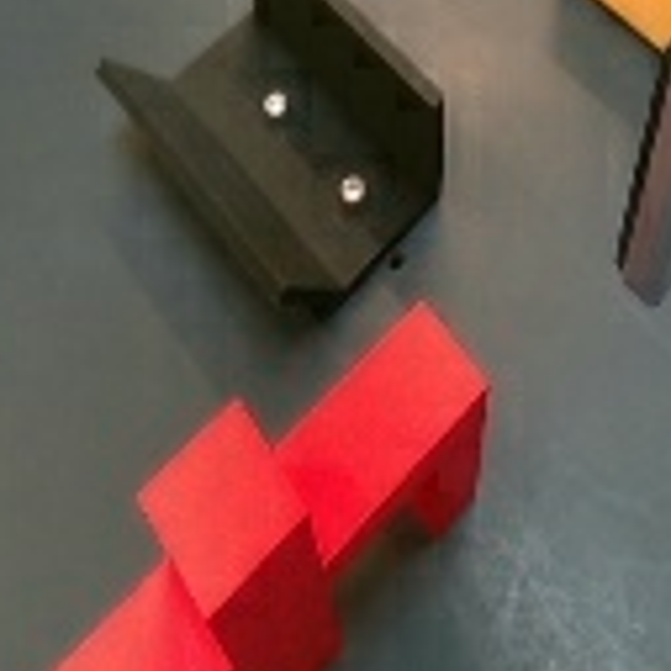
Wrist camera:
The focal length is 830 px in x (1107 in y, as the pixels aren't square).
Pixel x=298, y=589 is how far from the black fixture seen at x=282, y=134?
(1) 34.2 centimetres
(2) 18.4 centimetres

2

Could you estimate how far pixel x=44, y=504 is from the camera?
(1) 32.0 centimetres
(2) 22.4 centimetres

1

Next, the distance between pixel x=44, y=504 and pixel x=71, y=298.
(1) 6.7 centimetres
(2) 2.5 centimetres
(3) 10.8 centimetres
(4) 4.1 centimetres

1

What's the z-distance of the black fixture seen at x=282, y=134 from the camera?
(1) 36.7 centimetres
(2) 25.7 centimetres

1

